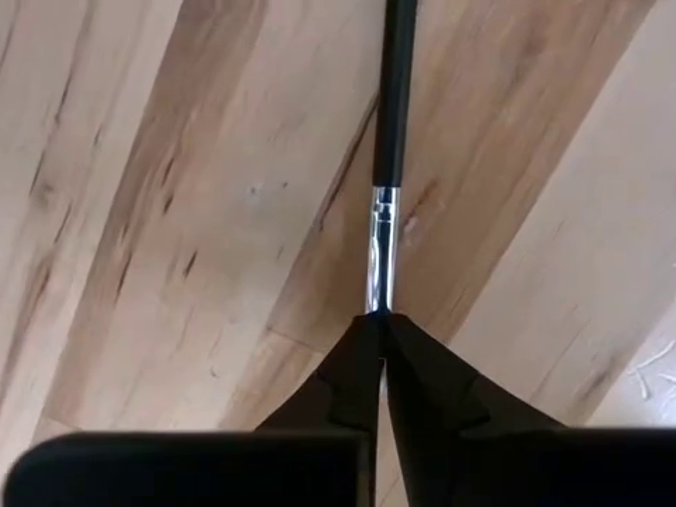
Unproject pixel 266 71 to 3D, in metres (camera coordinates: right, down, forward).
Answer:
(-0.014, -0.037, 0.092)

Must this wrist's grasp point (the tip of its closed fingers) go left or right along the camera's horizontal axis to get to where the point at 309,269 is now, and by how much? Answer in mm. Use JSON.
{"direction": "left", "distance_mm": 18}

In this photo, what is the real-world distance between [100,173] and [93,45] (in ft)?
0.083

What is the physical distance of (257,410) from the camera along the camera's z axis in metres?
0.114

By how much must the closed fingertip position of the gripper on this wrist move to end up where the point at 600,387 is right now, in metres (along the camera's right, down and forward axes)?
(0.053, 0.015, 0.003)

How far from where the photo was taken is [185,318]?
107mm

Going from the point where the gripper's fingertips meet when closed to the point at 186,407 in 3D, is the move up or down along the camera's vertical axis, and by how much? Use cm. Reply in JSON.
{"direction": "down", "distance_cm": 2.0}

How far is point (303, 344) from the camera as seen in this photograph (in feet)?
0.357

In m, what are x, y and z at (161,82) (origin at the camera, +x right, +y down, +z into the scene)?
(-0.036, -0.035, 0.093)

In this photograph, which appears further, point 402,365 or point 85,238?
point 85,238

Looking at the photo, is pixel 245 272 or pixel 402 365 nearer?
pixel 402 365

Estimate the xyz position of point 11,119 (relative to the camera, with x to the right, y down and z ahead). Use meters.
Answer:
(-0.068, -0.028, 0.095)

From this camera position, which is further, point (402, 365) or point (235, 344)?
point (235, 344)

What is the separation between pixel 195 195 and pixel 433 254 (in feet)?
0.177

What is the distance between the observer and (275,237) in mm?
102

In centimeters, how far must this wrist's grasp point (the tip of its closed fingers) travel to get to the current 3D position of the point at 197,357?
4.6

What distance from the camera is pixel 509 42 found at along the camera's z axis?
90 mm

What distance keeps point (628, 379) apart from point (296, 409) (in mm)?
92

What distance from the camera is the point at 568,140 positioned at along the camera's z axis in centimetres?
9.5

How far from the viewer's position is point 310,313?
0.350 ft

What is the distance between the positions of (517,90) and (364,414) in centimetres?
7.1

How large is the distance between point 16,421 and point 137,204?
67 mm

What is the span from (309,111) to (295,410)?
6.0 centimetres

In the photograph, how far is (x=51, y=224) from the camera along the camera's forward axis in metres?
0.101

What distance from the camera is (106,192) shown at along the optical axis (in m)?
0.099
